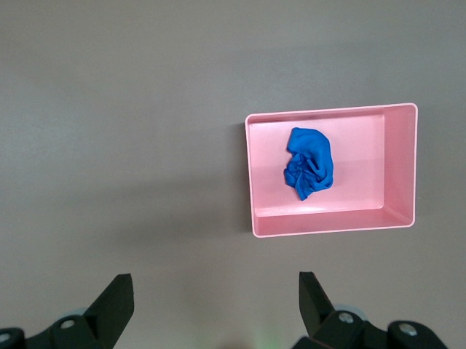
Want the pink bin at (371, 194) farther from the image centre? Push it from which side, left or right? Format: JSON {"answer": "left"}
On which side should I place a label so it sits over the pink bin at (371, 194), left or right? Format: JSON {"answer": "right"}
